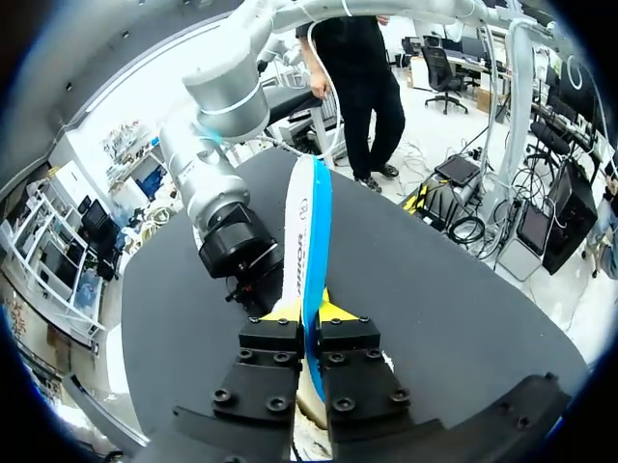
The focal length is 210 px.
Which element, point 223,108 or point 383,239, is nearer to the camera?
point 223,108

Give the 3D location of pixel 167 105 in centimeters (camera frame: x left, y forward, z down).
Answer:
(289.0, 280.6, -244.9)

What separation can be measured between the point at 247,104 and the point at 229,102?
27 mm

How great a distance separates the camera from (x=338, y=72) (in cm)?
82.5

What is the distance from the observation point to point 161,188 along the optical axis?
1140 millimetres

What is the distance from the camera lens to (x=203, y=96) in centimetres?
19.9

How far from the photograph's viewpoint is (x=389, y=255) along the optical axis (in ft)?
0.89

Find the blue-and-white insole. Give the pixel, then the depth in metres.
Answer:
(309, 242), 0.099 metres

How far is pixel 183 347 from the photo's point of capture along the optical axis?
10.06 inches

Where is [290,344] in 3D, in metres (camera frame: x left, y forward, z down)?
(0.009, 0.074, 0.049)

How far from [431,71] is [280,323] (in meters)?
3.19

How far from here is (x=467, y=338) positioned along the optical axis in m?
0.16

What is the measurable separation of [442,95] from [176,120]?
3.38 meters

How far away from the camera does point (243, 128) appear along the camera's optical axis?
27.1cm

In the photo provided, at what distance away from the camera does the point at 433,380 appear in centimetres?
14.8

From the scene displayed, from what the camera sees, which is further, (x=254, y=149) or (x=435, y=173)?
(x=254, y=149)

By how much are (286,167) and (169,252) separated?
0.38m

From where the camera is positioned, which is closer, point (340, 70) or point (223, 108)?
point (223, 108)
